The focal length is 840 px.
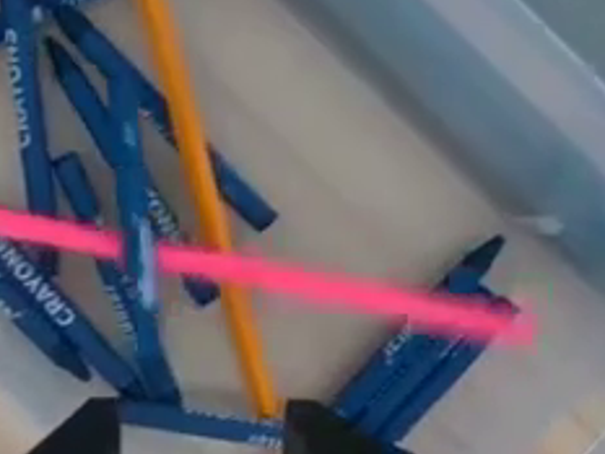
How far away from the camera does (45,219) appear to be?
22.5cm

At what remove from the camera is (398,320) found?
0.879 feet

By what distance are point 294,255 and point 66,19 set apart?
96 mm

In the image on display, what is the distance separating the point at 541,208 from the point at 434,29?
2.66 inches

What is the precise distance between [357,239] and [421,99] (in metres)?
0.045

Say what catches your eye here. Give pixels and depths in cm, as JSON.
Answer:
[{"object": "pink stick", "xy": [294, 281], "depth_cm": 24.8}, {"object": "orange pencil", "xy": [190, 125], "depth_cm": 23.1}]

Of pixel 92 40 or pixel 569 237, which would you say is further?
pixel 569 237

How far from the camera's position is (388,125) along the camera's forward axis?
0.265 metres

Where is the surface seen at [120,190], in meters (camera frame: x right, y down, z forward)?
(-0.052, -0.010, 0.236)

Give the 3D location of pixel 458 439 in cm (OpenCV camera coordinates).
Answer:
(4.7, 6.7, 27.4)

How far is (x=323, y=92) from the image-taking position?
259 mm

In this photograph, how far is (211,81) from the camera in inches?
9.85

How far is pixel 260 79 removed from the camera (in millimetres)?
254

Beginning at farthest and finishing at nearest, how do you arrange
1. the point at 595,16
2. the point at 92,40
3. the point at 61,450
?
the point at 595,16
the point at 92,40
the point at 61,450

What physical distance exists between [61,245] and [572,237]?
0.148 metres

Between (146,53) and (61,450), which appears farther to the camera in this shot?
(146,53)

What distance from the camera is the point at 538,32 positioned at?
20.8 centimetres

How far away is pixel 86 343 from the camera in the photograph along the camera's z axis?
23.3 centimetres
